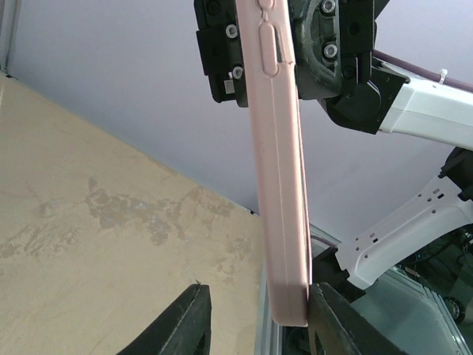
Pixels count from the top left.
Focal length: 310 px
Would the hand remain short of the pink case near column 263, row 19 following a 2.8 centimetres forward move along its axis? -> No.
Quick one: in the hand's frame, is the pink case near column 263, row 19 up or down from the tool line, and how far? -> Up by 7.7 centimetres.
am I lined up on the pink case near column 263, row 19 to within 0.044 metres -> No.
